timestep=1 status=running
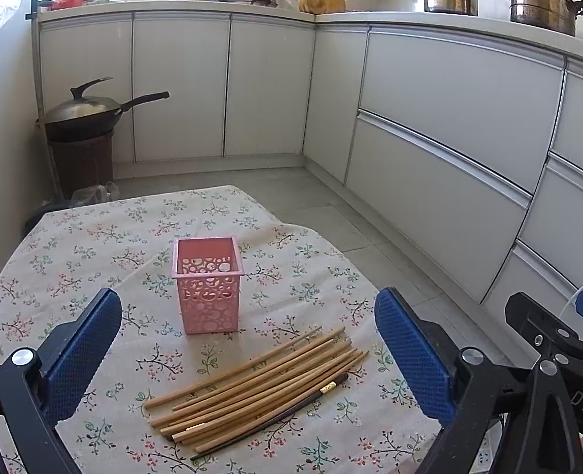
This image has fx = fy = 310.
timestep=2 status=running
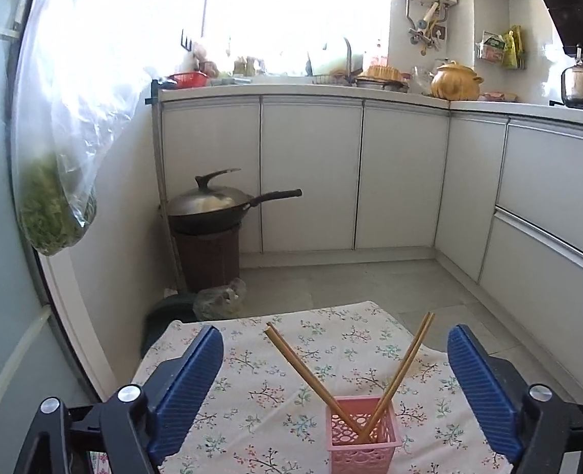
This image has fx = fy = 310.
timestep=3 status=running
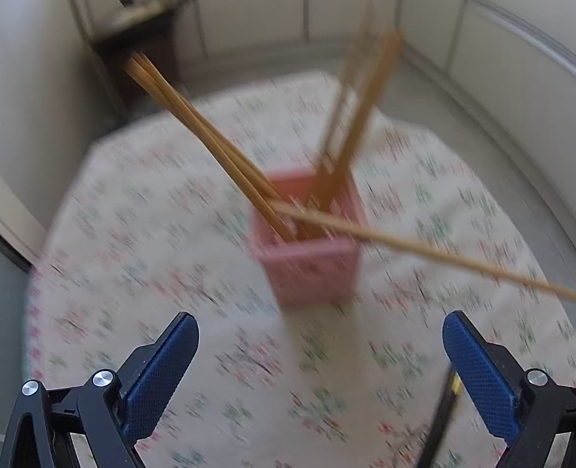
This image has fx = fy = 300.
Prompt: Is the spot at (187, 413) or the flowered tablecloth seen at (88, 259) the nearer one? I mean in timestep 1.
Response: the spot at (187, 413)

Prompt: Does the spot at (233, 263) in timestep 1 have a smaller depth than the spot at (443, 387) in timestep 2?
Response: yes

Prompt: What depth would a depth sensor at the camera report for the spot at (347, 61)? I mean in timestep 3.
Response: 1.092 m

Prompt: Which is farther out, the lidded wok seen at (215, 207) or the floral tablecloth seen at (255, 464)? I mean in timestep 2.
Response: the lidded wok

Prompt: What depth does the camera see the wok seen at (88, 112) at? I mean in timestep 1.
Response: 0.790 m

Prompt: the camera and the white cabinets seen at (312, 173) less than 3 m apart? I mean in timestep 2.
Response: yes

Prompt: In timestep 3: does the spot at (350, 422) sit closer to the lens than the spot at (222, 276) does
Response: yes

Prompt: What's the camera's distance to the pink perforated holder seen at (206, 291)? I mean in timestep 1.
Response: 0.339 m

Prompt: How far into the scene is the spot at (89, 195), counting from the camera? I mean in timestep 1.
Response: 0.798 m

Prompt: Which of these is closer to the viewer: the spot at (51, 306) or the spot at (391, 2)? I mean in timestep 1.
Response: the spot at (51, 306)

